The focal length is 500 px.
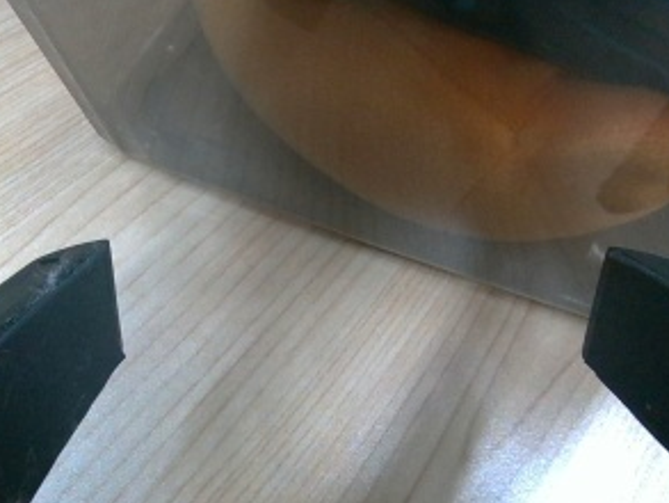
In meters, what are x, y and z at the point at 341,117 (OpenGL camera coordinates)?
(0.001, 0.029, -0.108)

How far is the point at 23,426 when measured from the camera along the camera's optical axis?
65 millimetres

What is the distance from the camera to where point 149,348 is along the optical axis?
12.5 centimetres

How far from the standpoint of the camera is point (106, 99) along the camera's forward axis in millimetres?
131

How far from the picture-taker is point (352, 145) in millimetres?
114

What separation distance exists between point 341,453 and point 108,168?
0.351 ft

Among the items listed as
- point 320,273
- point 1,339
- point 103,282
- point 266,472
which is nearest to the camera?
point 1,339

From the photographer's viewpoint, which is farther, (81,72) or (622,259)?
(81,72)

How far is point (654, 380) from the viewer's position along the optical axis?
82 millimetres

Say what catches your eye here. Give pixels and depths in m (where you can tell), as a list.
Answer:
- bin wall (302,188): 0.135 m
- orange toy (460,110)

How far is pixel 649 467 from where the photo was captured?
0.125 meters

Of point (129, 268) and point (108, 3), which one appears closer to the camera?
point (108, 3)

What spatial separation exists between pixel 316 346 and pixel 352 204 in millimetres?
39

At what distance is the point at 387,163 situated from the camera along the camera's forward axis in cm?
11.5

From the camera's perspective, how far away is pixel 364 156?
0.116m

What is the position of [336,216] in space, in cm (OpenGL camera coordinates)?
(0.0, 1.0, -13.9)

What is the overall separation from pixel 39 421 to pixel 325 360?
0.072 m

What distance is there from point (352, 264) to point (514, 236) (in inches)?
1.99
